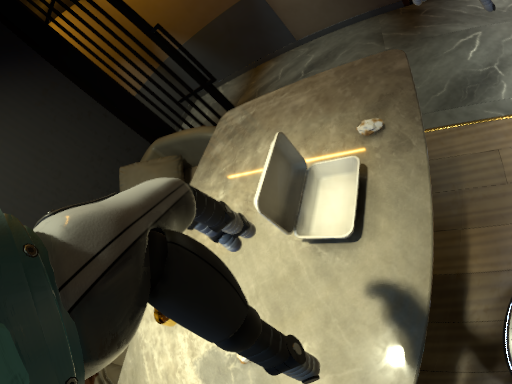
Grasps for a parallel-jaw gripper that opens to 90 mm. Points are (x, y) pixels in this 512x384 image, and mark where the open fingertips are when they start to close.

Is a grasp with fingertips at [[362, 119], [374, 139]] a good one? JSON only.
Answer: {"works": true}

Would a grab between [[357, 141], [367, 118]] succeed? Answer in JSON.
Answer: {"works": true}

